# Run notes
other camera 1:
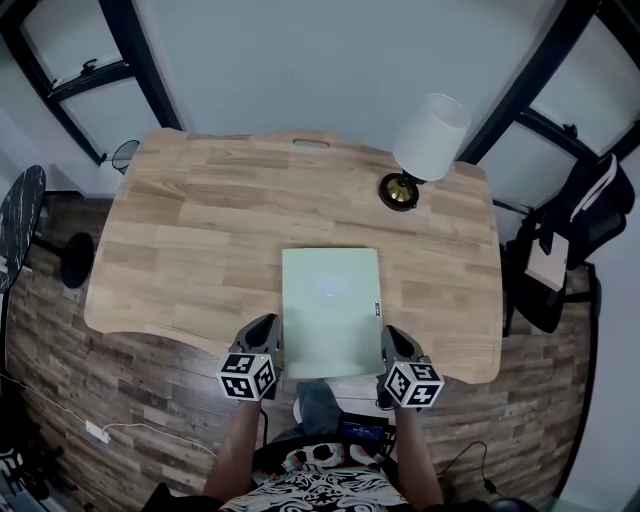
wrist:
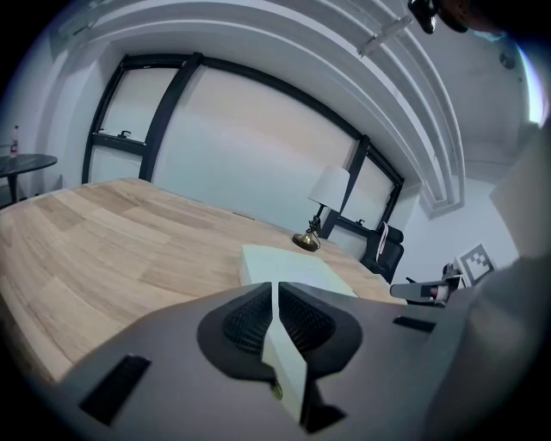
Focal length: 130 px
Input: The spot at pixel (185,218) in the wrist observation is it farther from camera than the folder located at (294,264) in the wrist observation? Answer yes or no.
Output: yes
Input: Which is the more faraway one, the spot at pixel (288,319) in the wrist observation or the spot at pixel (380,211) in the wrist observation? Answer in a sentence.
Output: Of the spot at pixel (288,319) in the wrist observation and the spot at pixel (380,211) in the wrist observation, the one farther from the camera is the spot at pixel (380,211) in the wrist observation.
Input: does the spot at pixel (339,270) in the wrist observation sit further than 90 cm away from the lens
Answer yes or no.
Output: no
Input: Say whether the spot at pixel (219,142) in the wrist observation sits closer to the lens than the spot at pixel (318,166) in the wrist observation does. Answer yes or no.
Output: yes
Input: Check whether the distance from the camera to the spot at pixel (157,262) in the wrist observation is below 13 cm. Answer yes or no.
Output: no
